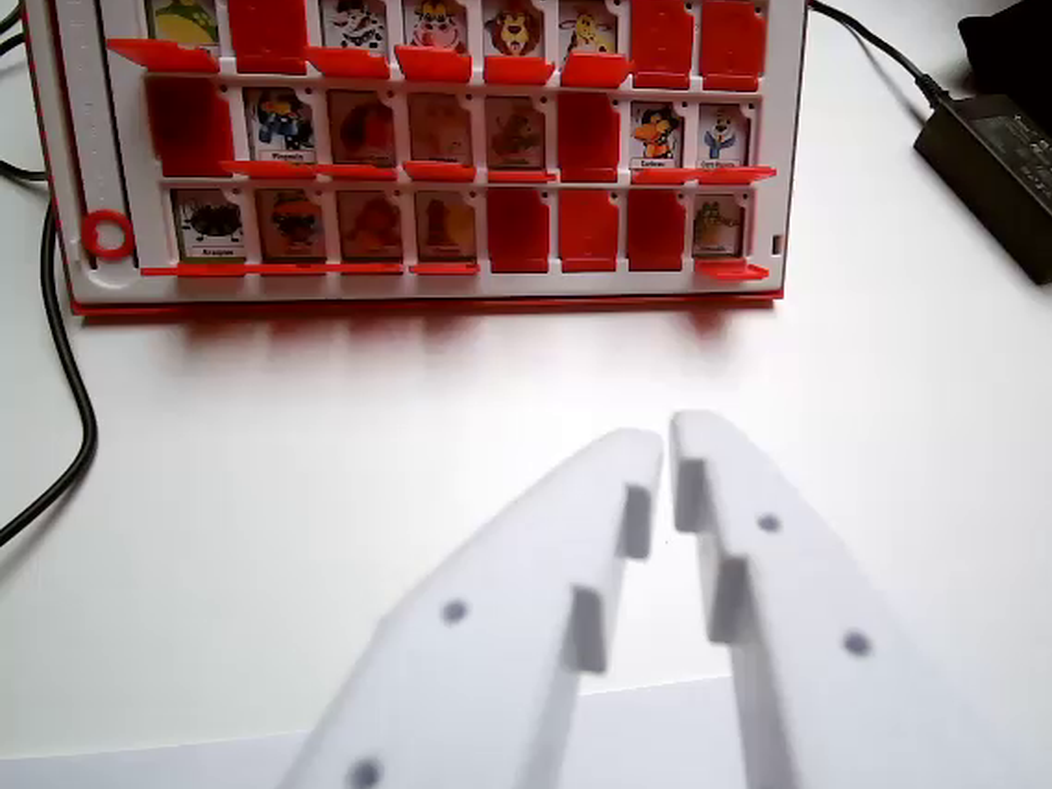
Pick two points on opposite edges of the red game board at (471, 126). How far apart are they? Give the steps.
Physical size: about 30.4 cm
Edge pixels: (43, 126), (794, 126)
Size in pixels = 794 - 43 = 751 px
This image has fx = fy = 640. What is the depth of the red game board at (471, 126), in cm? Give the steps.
Distance = focal length * physical size / size in pixels = 640 * 30.4 / 751 = 25.9 cm
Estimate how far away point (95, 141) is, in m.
0.24
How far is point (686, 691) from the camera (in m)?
0.22
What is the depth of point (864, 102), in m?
0.42
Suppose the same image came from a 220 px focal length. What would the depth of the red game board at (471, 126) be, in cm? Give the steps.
Distance = focal length * physical size / size in pixels = 220 * 30.4 / 751 = 8.9 cm
